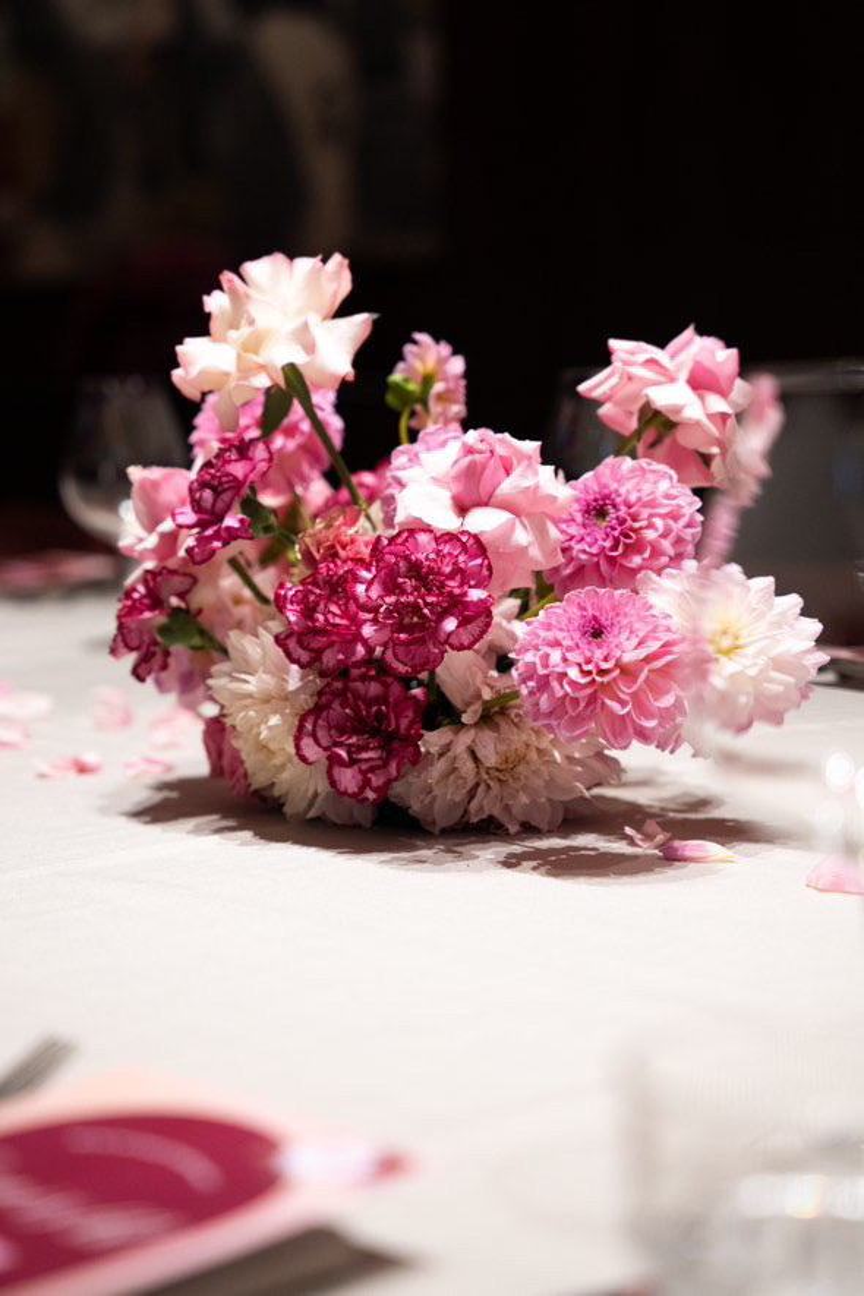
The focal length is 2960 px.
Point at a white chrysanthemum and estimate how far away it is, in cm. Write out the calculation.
Position in the image: (501, 776)
Edges: (390, 791), (618, 768)
Size in pixels = √((618 - 390)² + (791 - 768)²) = 229 px
Real size ≈ 10.0 cm
Distance from the camera = focal length × real size / size in pixels = 2960 × 10.0 / 229 = 129.3 cm
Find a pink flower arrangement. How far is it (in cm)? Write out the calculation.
Position in the image: (445, 576)
Edges: (123, 535), (814, 623)
Size in pixels = √((814 - 123)² + (623 - 535)²) = 697 px
Real size ≈ 30.2 cm
Distance from the camera = focal length × real size / size in pixels = 2960 × 30.2 / 697 = 128.3 cm
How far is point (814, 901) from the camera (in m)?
1.161
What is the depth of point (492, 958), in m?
1.101
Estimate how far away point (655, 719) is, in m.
1.231
